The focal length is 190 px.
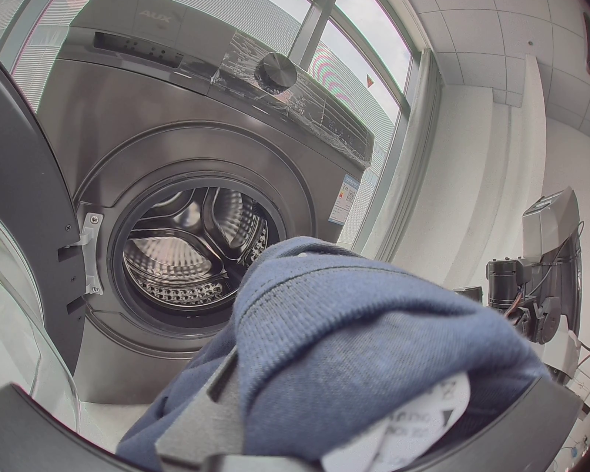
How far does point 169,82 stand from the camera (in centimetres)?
16.0

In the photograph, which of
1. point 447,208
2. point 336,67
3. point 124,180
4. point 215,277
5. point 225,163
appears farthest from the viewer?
point 447,208

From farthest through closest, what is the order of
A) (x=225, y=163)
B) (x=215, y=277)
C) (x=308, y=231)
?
(x=215, y=277) → (x=308, y=231) → (x=225, y=163)

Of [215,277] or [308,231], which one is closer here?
[308,231]

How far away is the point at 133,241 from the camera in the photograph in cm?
43.3

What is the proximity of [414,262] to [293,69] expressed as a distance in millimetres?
2384

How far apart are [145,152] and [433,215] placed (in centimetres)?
253.4

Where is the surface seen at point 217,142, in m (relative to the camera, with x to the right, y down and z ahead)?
(-0.105, -0.131, 0.235)

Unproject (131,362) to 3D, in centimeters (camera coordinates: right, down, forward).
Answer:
(-31.5, 25.9, 25.6)

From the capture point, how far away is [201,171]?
0.779 ft

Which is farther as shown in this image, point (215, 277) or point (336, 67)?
point (336, 67)

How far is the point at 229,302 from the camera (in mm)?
424

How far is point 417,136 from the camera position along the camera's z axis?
1.635 metres

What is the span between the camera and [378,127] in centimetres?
165.8

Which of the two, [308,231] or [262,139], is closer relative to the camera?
[262,139]

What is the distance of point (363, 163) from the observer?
1.345 ft

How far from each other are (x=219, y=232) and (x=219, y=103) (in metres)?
0.430

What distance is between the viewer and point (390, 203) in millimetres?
1787

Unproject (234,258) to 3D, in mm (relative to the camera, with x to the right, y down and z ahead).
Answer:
(-211, 82, 653)

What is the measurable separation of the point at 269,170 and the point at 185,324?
1.116ft

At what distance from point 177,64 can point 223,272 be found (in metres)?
0.607

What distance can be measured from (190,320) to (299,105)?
459 mm

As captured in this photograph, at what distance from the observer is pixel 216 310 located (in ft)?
1.317
